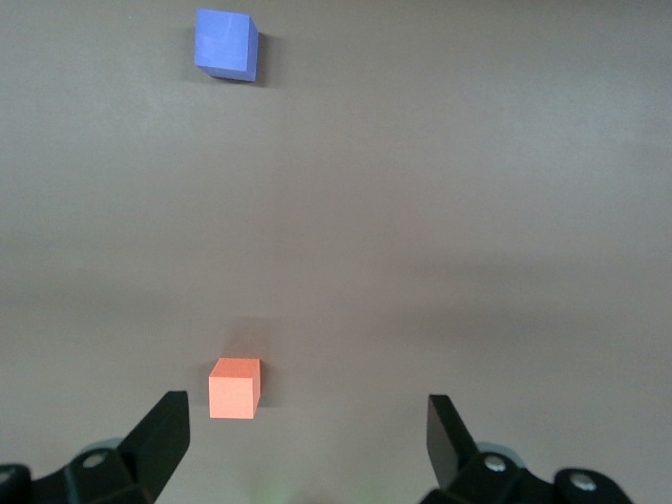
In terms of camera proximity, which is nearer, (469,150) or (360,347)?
(469,150)

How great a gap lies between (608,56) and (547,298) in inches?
13.24

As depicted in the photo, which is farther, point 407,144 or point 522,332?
point 522,332

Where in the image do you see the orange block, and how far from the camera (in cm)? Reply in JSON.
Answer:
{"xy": [233, 387], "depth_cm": 55.7}

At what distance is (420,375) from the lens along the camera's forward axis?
2.034 feet

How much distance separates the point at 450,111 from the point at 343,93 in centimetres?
14.4

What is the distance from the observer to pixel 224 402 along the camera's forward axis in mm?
561

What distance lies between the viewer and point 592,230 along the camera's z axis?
57.7cm

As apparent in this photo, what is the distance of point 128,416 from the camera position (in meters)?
0.621

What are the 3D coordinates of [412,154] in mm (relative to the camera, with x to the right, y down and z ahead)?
(99, -133, 547)

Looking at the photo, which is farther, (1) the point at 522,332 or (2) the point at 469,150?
(1) the point at 522,332

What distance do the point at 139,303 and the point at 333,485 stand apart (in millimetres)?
422

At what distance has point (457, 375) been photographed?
0.622 meters

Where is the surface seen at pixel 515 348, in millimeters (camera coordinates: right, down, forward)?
(267, 143, 614)

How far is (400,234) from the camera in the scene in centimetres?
57.1

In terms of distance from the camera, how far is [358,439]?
0.642 m

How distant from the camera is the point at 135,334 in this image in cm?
59.3

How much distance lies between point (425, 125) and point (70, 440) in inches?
27.98

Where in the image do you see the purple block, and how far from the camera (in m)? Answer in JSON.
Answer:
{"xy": [226, 43], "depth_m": 0.456}
